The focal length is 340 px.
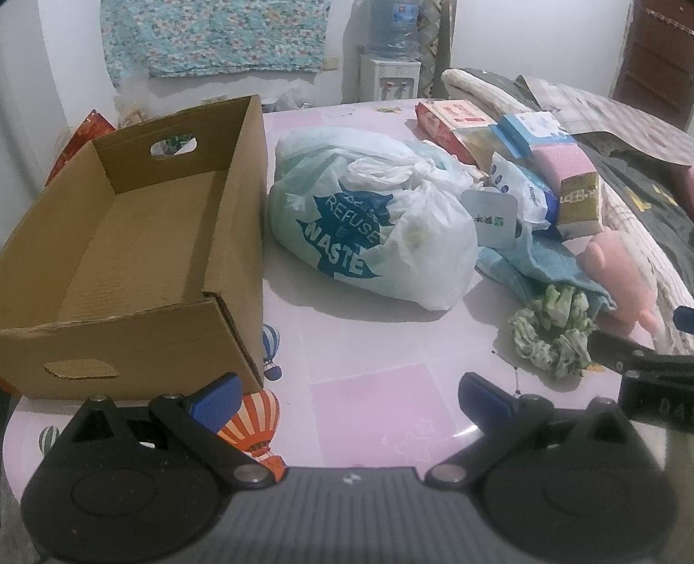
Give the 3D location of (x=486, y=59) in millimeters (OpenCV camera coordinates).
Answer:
(820, -1335, 1544)

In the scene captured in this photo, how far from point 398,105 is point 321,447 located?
0.674m

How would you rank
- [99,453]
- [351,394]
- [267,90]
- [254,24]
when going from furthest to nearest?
1. [267,90]
2. [254,24]
3. [351,394]
4. [99,453]

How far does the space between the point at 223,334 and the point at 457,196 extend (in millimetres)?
231

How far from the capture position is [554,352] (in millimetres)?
216

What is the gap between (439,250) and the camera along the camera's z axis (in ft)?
0.794

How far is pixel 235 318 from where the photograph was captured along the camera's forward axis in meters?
0.169

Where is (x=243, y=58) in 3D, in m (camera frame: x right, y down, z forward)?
(-0.490, -1.064, 1.277)

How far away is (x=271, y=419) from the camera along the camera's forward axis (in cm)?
20.6

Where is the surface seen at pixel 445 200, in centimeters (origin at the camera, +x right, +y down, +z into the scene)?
(7.9, -6.6, 25.6)

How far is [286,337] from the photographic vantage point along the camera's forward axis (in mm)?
258

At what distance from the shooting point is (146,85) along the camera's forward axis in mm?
1215

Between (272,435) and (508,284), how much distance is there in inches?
9.24

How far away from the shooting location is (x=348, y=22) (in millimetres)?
1287

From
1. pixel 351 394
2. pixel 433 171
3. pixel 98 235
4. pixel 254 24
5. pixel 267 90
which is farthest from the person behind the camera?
pixel 267 90

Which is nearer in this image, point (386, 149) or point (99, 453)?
point (99, 453)

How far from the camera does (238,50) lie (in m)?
1.237

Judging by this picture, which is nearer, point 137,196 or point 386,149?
point 386,149

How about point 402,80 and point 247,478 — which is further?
point 402,80

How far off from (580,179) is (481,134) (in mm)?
200

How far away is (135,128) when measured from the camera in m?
0.387

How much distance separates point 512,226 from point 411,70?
139.2 centimetres

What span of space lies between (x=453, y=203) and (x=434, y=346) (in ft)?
0.382
